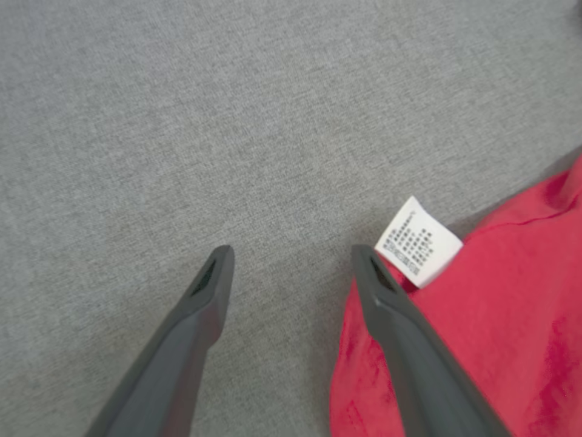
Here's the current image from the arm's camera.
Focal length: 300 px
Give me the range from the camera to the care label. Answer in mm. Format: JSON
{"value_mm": 113}
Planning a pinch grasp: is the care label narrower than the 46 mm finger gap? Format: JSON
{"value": true}
